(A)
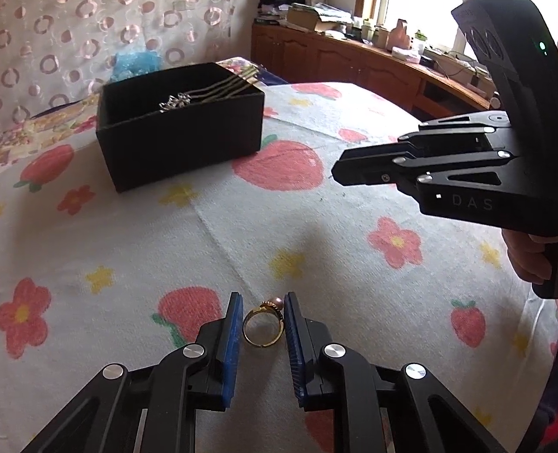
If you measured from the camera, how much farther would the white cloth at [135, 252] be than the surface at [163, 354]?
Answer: 3.7 centimeters
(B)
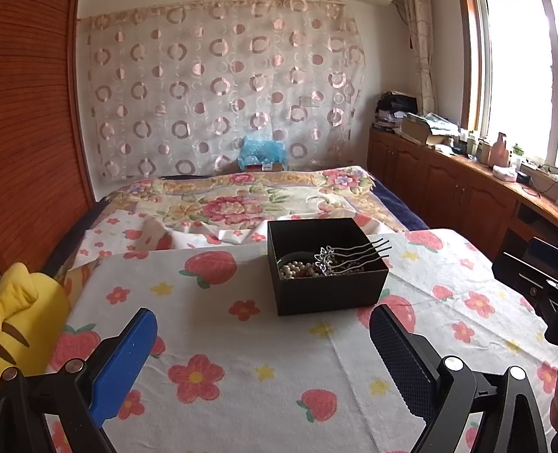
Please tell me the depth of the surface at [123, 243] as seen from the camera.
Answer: 80.6 centimeters
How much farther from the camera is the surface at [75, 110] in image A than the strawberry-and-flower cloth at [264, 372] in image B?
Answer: 65.3 centimeters
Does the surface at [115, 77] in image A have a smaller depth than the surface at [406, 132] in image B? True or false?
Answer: true
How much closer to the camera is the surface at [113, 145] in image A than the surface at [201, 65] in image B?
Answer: 155.1 centimeters
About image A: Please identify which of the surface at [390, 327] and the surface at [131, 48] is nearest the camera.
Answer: the surface at [390, 327]
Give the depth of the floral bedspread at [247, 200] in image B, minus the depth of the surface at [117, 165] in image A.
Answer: 109.9 centimeters
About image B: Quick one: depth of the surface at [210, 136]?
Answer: 199.7 centimeters
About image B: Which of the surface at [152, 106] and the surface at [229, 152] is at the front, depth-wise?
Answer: the surface at [152, 106]
